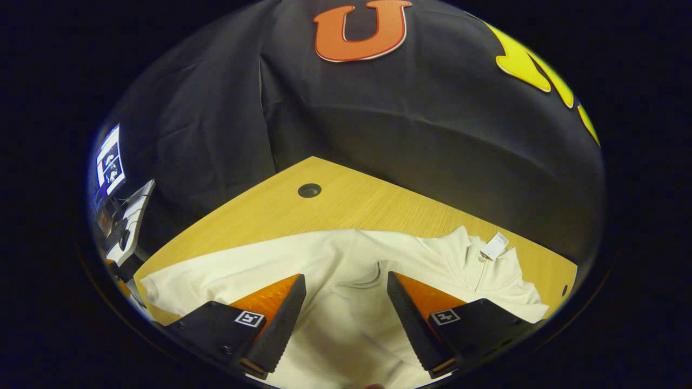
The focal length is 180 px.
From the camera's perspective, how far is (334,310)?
18.3 cm

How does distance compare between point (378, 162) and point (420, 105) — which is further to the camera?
point (378, 162)

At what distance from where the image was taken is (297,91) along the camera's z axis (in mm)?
452

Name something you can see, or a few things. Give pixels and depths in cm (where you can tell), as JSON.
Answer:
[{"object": "sleeve", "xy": [184, 281]}, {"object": "white tag", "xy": [494, 246]}, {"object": "garment", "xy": [346, 254], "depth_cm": 25.2}]

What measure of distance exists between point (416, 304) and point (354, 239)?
0.630ft

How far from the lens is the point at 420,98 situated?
0.903ft

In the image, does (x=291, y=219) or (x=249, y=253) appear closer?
(x=249, y=253)

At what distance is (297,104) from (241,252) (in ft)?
1.720

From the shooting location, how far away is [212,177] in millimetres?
610

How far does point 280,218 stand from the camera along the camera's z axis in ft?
1.105

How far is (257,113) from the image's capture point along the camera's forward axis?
55.0cm

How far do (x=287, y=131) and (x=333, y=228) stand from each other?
0.494m

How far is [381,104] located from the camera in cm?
33.9

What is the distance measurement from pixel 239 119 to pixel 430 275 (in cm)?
80.3

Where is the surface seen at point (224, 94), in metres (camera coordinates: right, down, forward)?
(-0.475, -0.462, 0.422)

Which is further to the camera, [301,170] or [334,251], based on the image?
[301,170]

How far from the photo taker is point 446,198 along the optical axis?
1.214 ft

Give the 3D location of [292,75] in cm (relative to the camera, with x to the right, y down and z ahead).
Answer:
(-18.3, -47.1, 42.2)
